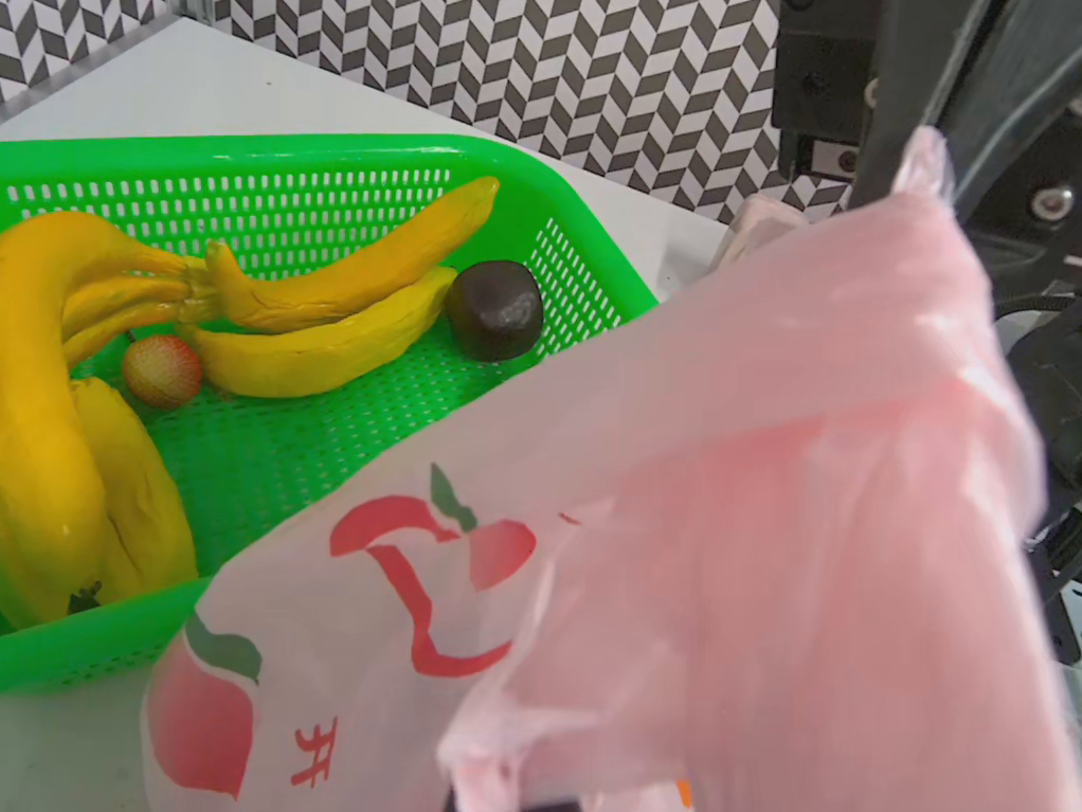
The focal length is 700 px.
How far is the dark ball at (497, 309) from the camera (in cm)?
41.9
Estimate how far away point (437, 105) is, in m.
0.73
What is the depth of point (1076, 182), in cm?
14.7
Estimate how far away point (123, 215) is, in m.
0.38
